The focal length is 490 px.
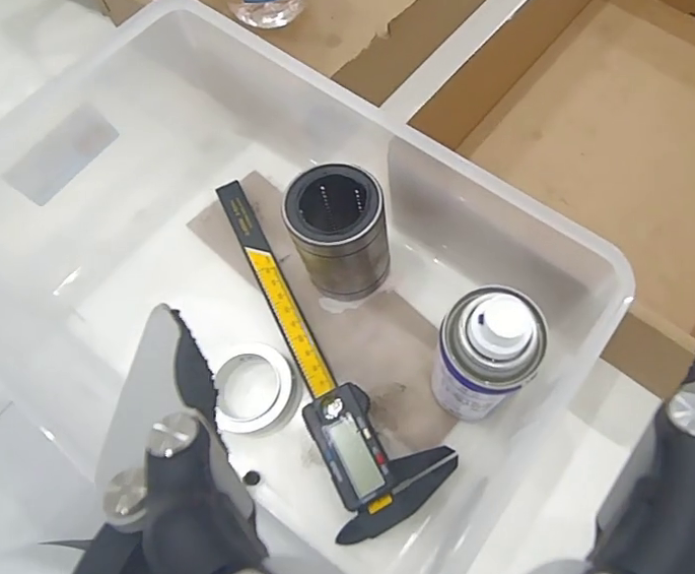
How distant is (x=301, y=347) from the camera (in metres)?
0.287

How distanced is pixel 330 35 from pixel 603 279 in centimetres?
30.4

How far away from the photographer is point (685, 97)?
1.081 feet

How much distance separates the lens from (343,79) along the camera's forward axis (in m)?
0.303

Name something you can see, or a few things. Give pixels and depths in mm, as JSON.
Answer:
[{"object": "can", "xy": [491, 360], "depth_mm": 176}]

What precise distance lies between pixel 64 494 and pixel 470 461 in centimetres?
67.4

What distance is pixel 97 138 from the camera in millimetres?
299

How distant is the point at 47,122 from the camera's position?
0.272 metres

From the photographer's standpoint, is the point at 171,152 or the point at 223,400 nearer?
the point at 223,400

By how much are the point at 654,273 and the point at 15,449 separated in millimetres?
867

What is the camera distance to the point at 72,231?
0.324 m

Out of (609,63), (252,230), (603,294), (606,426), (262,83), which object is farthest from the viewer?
(609,63)

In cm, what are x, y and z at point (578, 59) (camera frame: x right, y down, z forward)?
(18.2, -18.1, 35.5)

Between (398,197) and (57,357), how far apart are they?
0.654 feet

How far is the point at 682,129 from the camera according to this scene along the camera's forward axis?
1.047 ft

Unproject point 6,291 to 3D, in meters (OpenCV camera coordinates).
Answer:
(-0.187, 0.002, 0.296)

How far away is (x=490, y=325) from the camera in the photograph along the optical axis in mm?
172

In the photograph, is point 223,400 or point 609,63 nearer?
point 223,400
